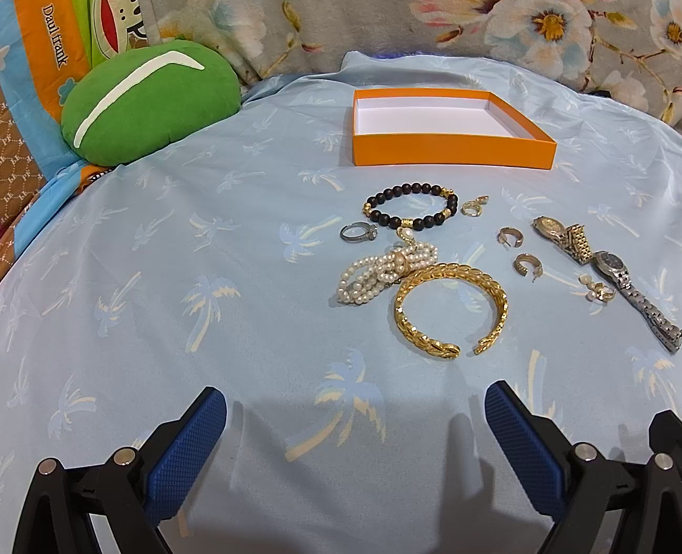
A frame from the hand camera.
Question: How far from the camera would you say the open orange box near (453, 153) is?
A: 56.7 cm
B: 27.3 cm
Answer: B

Question: Compute the depth of the green cushion near (148, 101) in camera coordinates.
A: 42.2 cm
B: 71.4 cm
C: 205.0 cm
D: 121.0 cm
Answer: A

Question: Of the gold watch near (563, 235) and the pearl earring near (596, 287), which has the smaller depth?
A: the pearl earring
B: the gold watch
Answer: A

Question: what depth is the pale blue palm-print sheet near (169, 277) at
A: 33.1 cm
B: 20.4 cm
Answer: B

Question: Camera-to-spot at pixel (359, 531) range?
A: 4.6 cm
B: 9.0 cm
C: 3.2 cm
D: 6.4 cm
Answer: B

